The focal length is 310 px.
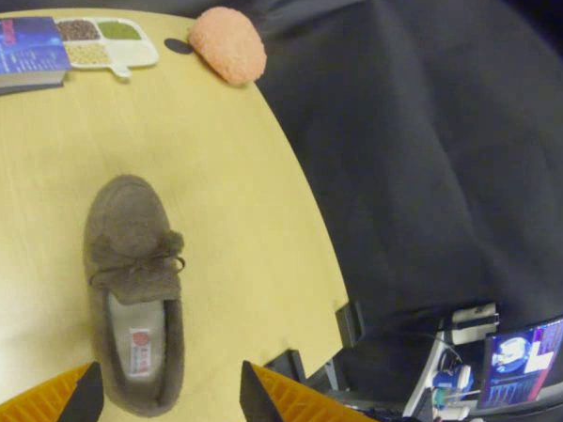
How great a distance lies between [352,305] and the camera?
0.492m

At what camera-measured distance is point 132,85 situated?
1.174ft

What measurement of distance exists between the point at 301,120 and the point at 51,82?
79.6 centimetres

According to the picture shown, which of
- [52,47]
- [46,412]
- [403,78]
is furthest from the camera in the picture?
[403,78]

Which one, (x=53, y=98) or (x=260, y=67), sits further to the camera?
(x=260, y=67)

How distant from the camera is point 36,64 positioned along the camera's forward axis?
22.5 centimetres

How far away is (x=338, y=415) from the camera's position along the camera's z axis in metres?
0.087

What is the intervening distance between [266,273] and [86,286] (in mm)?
228

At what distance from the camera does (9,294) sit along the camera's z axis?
0.173 meters

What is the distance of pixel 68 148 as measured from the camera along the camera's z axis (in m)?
0.264

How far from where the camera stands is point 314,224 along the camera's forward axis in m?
0.519

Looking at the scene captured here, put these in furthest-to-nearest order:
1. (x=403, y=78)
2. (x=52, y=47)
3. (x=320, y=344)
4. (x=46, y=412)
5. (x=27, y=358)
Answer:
(x=403, y=78)
(x=320, y=344)
(x=52, y=47)
(x=27, y=358)
(x=46, y=412)

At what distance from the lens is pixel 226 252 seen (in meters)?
0.363

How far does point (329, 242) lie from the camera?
1.740 feet

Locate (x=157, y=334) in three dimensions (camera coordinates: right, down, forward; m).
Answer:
(-0.095, 0.112, 0.212)

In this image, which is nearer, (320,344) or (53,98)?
(53,98)

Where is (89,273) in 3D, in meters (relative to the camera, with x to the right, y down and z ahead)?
(-0.148, 0.053, 0.201)

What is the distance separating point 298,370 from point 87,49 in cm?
57.5

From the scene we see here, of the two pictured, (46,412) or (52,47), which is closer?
(46,412)

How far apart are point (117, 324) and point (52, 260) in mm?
97

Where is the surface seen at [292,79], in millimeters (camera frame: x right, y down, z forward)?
(67, -481, 915)

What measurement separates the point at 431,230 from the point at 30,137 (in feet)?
3.149

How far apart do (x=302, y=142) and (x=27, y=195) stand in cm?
87.7
